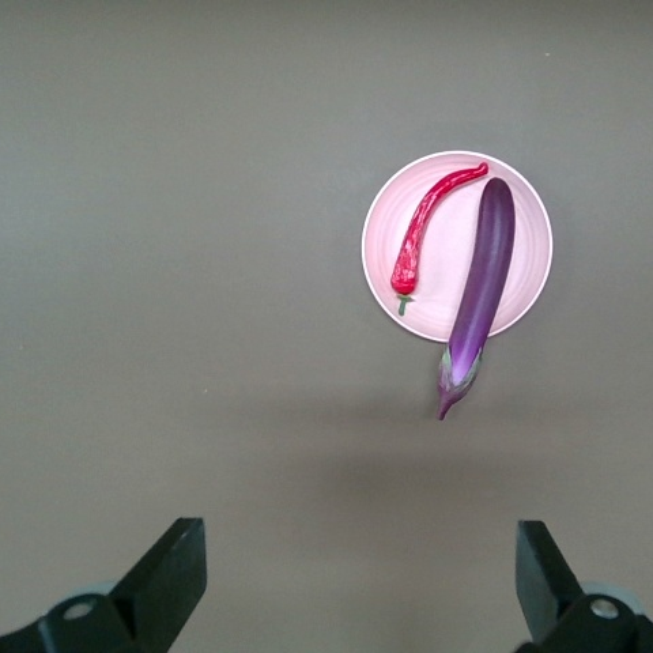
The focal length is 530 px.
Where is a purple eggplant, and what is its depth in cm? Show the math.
Pixel: (495, 223)
Endpoints: (452, 404), (507, 185)
Apparent size = sqrt((507 - 452)^2 + (404 - 185)^2) = 226 px
Real size ≈ 22.9 cm
Distance = focal length * real size / apparent size = 530 * 22.9 / 226 = 53.7 cm
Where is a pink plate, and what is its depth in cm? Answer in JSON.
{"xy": [448, 245], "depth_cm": 56.3}
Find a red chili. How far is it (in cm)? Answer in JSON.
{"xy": [406, 275], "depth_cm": 55.2}
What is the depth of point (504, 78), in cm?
54.8
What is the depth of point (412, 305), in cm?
56.6
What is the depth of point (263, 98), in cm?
56.0
